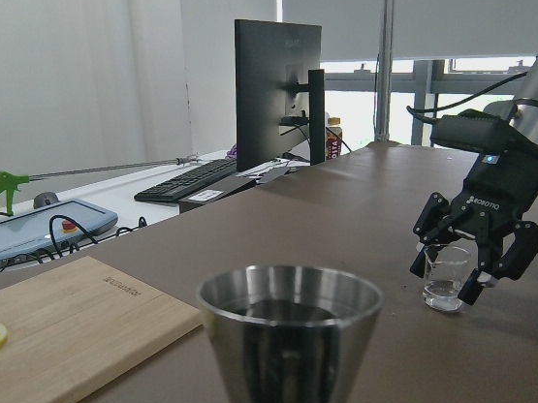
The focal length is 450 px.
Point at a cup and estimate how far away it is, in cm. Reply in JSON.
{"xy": [289, 328], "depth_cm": 9.9}
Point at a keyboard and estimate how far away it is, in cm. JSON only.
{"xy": [183, 185], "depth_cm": 130.3}
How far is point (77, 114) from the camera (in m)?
2.706
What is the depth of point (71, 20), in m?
2.576
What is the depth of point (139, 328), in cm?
47.0
